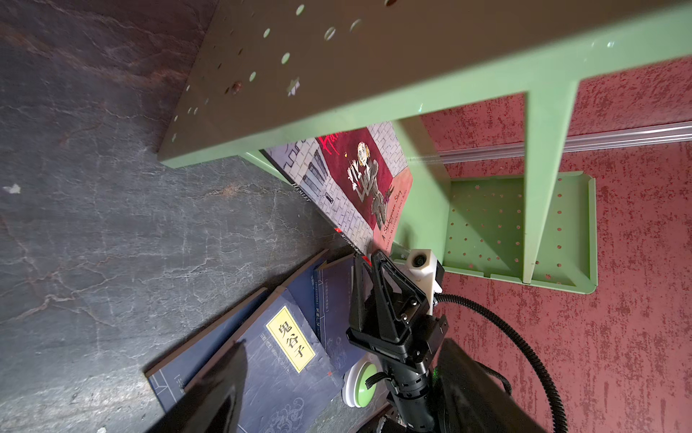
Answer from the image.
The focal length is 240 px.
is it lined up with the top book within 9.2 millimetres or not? No.
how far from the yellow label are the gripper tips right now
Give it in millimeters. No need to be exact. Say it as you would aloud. Two hundred thirty-two millimetres.
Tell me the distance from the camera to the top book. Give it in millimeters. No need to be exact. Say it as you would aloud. Two hundred twenty-five millimetres.
